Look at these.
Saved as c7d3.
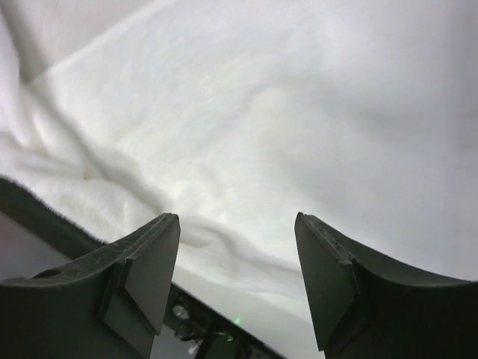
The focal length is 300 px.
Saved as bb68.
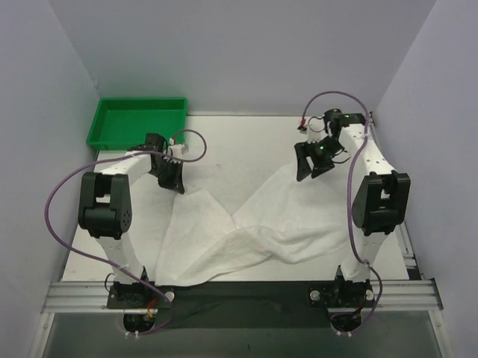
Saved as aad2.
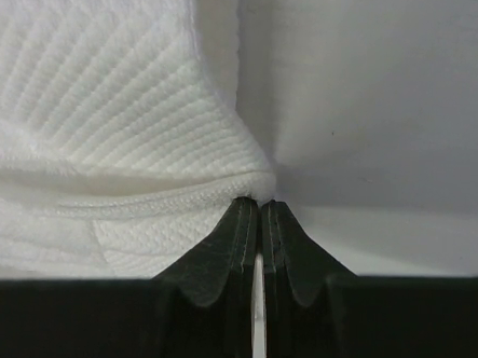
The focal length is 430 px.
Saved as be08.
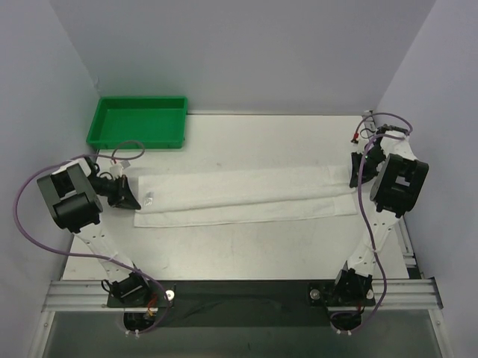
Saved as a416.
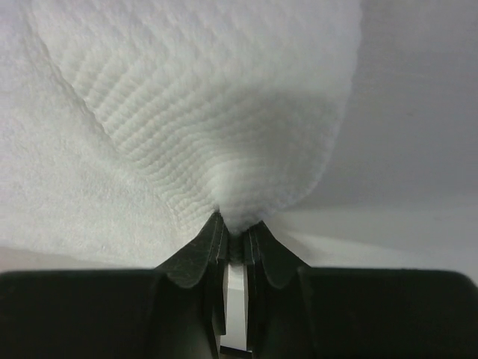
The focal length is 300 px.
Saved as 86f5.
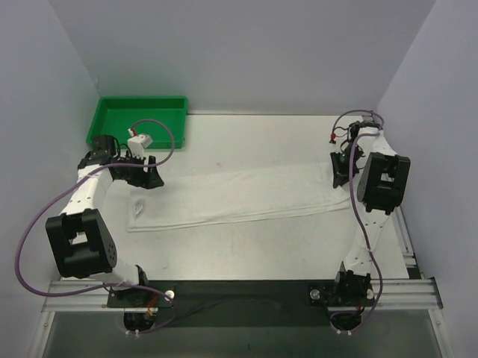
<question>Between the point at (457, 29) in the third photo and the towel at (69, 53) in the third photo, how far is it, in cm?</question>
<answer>9 centimeters</answer>
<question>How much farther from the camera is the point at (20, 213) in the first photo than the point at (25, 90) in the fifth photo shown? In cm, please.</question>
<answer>38 centimeters</answer>
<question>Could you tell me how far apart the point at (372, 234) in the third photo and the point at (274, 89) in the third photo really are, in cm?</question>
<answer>7 centimeters</answer>
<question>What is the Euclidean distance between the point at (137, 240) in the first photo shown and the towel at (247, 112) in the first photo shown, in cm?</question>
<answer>17 centimeters</answer>
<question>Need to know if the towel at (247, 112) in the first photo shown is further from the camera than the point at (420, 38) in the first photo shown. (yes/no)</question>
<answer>yes</answer>
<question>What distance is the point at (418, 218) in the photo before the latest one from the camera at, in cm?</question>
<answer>13 centimeters</answer>
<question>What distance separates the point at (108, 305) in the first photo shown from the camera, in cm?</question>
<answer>7 centimeters</answer>
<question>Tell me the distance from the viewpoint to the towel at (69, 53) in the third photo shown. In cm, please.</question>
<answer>10 centimeters</answer>
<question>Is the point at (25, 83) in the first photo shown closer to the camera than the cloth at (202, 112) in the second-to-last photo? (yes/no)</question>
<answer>no</answer>
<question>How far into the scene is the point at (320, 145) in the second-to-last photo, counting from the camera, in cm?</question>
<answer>11 centimeters</answer>
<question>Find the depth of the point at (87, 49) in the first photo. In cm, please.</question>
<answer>27 centimeters</answer>
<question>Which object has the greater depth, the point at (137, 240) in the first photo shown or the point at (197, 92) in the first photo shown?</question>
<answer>the point at (197, 92) in the first photo shown</answer>
